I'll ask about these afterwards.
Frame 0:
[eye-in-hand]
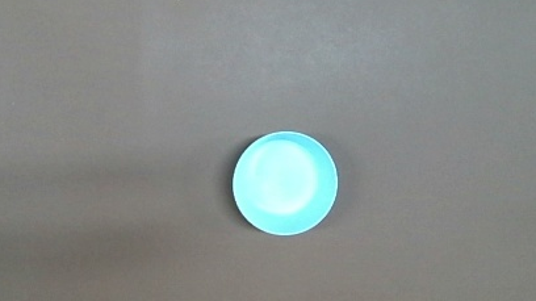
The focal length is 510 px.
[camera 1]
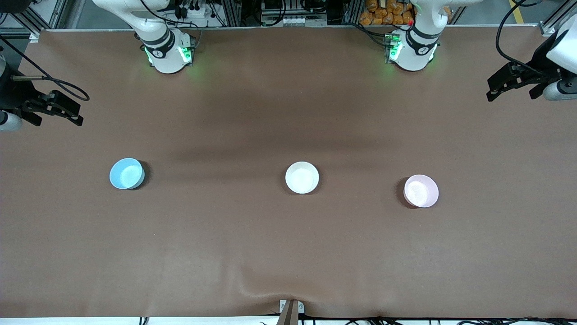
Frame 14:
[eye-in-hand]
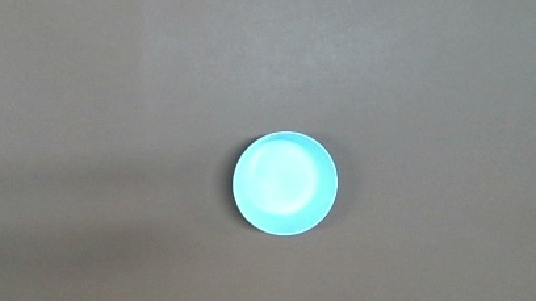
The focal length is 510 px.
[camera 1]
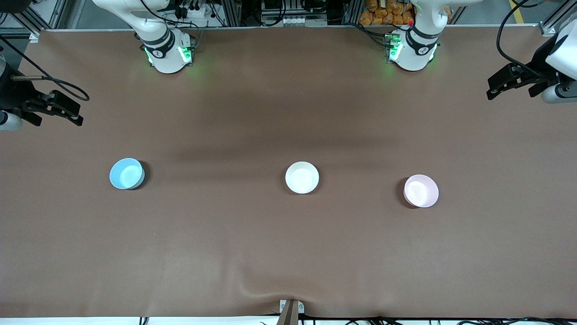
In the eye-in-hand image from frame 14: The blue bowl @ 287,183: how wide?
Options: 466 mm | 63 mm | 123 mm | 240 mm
123 mm
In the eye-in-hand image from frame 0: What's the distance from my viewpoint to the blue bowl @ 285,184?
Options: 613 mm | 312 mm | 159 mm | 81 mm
613 mm
